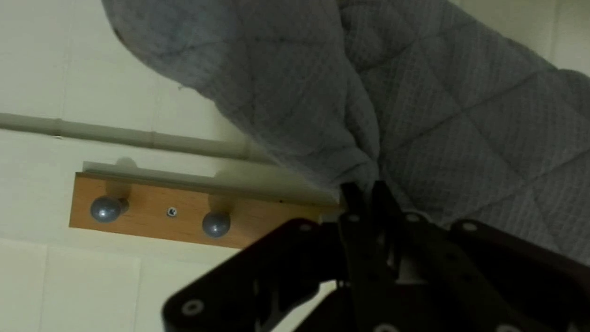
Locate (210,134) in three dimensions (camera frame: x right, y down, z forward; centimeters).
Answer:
(-7.3, -2.7, 29.6)

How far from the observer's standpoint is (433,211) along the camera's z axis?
169 mm

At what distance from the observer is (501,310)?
7.4cm

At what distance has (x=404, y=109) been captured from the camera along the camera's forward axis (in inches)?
7.30

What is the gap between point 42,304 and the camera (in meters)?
0.293

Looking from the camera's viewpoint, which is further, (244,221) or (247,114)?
(244,221)

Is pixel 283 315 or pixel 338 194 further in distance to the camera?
pixel 338 194

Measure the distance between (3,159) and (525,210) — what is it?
14.72 inches

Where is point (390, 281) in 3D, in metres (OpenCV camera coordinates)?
(0.025, 0.030, 0.088)

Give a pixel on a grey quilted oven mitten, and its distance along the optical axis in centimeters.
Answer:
(409, 105), 18.6 centimeters

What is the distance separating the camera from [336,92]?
0.156 metres

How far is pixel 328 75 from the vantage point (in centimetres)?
15.5

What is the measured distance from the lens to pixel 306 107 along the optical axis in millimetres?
152

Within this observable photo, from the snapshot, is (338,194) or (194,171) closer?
(338,194)

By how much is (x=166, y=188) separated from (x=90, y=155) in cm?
7.6

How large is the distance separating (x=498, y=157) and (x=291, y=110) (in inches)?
4.37

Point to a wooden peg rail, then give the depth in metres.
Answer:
[184,221], 0.269 metres

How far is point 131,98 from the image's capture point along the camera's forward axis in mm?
294

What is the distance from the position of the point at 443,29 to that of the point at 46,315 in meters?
0.377
